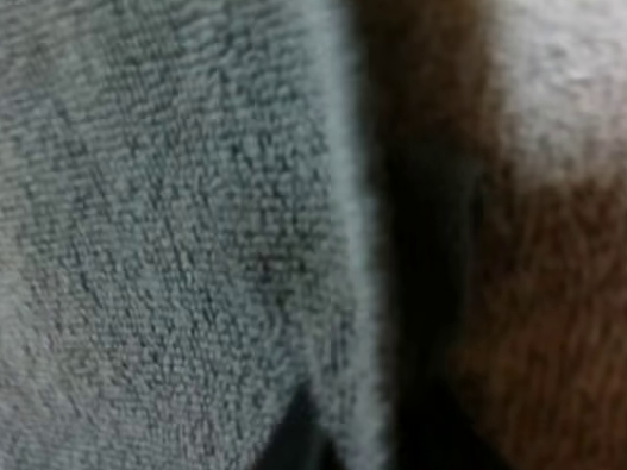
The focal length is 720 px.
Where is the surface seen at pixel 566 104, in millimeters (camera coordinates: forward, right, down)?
(92, 32, -17)

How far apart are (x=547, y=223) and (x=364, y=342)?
3.1 centimetres

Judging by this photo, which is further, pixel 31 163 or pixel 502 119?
pixel 31 163

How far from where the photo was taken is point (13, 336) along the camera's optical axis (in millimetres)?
169

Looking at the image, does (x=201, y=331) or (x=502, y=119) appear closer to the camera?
(x=502, y=119)

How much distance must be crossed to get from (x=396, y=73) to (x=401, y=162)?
1.3cm

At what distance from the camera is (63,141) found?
0.471 feet

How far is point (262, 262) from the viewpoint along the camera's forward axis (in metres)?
0.12

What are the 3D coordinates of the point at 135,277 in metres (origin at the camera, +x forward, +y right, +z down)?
(0.143, -0.035, 0.008)

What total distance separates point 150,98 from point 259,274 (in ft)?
0.12

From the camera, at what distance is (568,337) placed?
0.324 ft

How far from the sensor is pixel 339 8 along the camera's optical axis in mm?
104

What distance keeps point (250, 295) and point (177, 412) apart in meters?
0.04

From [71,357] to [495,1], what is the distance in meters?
0.12

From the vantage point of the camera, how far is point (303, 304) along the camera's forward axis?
118 mm

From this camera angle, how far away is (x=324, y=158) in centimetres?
11.0

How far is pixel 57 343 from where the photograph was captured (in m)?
0.16

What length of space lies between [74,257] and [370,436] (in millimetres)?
82

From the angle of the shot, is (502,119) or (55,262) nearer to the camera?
(502,119)

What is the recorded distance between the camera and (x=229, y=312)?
5.15 inches

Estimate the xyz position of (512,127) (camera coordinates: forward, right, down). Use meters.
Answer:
(0.096, 0.026, -0.014)
